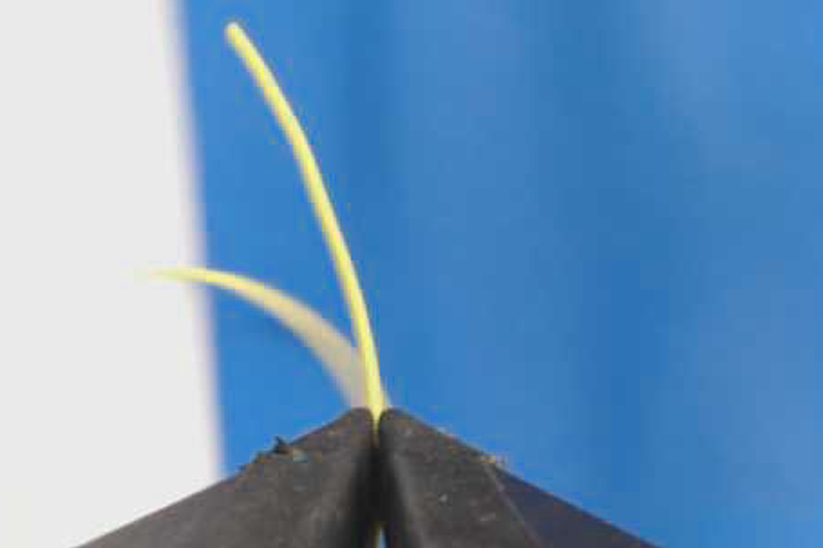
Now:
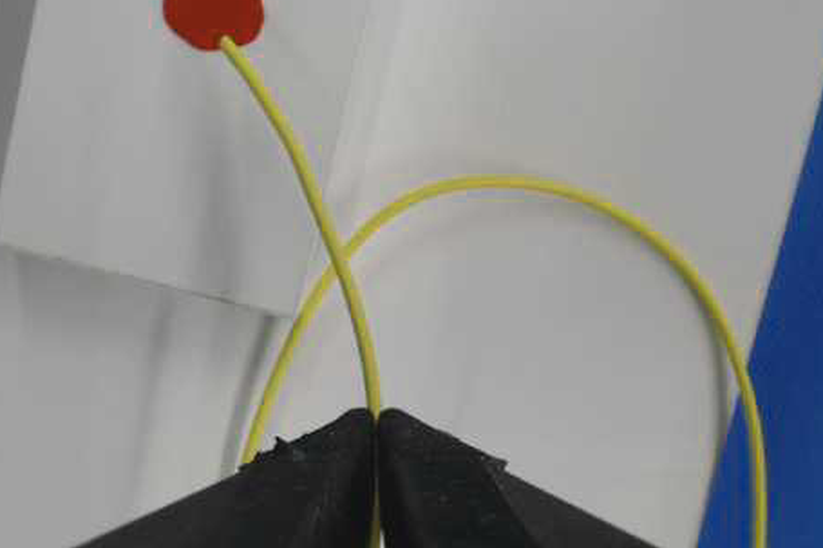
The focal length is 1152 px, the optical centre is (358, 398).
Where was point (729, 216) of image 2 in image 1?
[149, 327]
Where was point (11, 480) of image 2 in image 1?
out of view
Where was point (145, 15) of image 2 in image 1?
out of view
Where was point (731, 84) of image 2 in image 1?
[115, 220]
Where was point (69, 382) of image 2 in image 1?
out of view
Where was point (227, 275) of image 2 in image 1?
out of view
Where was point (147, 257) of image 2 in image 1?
out of view
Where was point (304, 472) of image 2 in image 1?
on the gripper
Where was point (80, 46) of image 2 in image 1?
out of view
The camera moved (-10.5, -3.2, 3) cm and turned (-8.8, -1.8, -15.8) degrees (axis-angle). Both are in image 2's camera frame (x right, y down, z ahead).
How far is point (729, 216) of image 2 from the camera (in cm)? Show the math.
Same point in image 1: (149, 327)
Lens distortion: small
With the camera's turn undone = (149, 327) rotated by (8.8, 1.8, 15.8) degrees = (233, 98)
Shift in x = 233 − 729 = -496 px
Pixels from centre = 233 − 358 = -125 px
Depth = (focal length × move right − pixels from centre × move ahead) ÷ shift = (1152 × (-10.5) − (-125) × 3) ÷ (-496) = (-12096 − (-375)) ÷ (-496) = -11721 ÷ (-496) = 23.6 cm
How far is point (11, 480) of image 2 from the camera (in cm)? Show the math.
Same point in image 1: out of view, so can't triangulate
Estimated depth ≈ 22.8 cm
